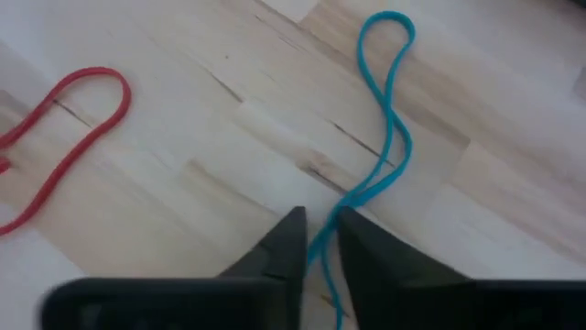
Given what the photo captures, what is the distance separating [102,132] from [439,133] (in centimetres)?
12.7

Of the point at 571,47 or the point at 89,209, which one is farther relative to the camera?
the point at 571,47

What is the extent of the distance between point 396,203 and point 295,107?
0.170 feet

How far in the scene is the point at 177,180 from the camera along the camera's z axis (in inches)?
4.15

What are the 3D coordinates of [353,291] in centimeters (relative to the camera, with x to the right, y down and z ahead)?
(1.8, 3.7, 8.8)

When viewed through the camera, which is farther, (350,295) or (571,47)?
(571,47)

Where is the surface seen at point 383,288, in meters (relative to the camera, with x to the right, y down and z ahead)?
(0.020, 0.027, 0.066)

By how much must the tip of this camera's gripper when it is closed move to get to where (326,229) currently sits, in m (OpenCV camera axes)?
(0.001, 0.003, -0.005)

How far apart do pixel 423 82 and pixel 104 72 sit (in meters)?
0.126

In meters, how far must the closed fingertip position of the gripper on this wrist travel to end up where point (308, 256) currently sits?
0.015

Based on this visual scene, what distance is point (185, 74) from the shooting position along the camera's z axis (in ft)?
0.379

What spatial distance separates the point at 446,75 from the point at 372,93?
0.033 metres

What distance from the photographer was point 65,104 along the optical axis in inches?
4.32

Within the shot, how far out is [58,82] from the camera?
112 millimetres

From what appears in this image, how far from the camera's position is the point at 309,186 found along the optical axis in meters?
0.108

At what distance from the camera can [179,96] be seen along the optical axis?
0.113m

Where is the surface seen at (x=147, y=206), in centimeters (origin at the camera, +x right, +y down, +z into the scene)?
(-4.9, 1.3, 10.0)

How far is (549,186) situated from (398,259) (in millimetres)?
89

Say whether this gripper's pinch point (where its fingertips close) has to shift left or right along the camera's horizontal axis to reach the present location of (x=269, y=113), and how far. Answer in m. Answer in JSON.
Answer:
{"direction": "left", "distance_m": 0.020}

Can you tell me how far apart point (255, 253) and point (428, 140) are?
0.269 ft

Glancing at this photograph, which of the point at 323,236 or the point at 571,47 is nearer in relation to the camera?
the point at 323,236

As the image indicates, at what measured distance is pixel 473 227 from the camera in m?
0.106

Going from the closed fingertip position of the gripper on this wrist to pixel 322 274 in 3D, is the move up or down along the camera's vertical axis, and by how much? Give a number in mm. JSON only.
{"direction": "down", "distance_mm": 18}

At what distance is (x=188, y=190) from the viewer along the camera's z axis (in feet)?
0.340

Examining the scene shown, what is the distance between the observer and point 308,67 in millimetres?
120
